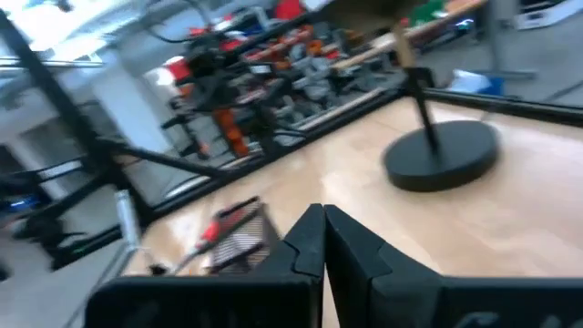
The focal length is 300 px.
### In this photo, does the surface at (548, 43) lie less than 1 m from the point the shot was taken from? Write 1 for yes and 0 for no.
0

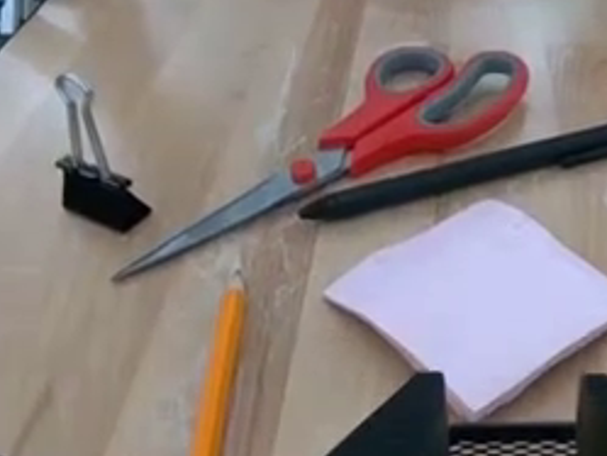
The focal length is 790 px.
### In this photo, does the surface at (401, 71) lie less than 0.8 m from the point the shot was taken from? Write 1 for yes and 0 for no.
1

